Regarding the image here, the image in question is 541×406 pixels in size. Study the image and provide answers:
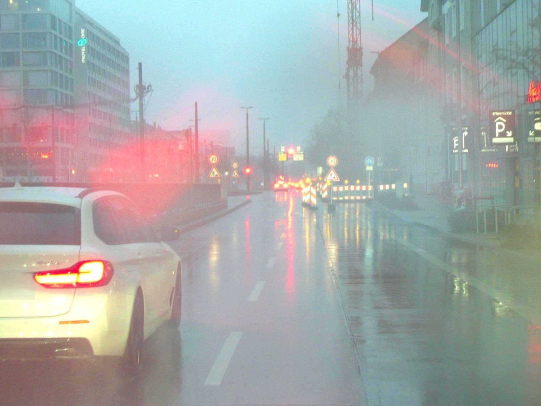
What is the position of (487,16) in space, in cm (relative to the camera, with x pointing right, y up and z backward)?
(1142, 978, -6091)

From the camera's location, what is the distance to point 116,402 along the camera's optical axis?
288 inches

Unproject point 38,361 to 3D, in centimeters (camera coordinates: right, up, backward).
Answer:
(-144, -98, -721)

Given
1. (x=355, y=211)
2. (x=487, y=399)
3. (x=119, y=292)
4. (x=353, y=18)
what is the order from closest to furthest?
(x=119, y=292) → (x=487, y=399) → (x=353, y=18) → (x=355, y=211)

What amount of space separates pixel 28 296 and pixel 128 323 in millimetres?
648

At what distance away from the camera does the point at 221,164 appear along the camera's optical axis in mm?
63813

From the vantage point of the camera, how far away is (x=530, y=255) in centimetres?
2621

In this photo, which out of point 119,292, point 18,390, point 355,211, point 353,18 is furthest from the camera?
point 355,211

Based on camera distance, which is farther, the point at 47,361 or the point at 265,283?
the point at 265,283

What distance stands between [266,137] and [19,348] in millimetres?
57003

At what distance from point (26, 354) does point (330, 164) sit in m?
57.2

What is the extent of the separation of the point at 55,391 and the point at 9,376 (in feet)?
0.98

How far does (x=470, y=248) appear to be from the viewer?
36.1 metres

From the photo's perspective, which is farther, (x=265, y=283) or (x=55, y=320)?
(x=265, y=283)

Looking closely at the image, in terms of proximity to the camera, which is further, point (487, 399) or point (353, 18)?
point (353, 18)

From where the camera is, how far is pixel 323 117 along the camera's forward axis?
73.2 meters

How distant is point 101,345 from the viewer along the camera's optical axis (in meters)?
7.41

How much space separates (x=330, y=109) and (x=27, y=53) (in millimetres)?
56958

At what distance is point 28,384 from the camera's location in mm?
7171

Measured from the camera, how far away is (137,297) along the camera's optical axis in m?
8.41

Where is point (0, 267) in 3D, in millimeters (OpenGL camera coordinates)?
(-1695, -401, -7280)

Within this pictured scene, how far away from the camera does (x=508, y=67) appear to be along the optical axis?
2614 centimetres

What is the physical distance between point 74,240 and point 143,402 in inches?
44.6
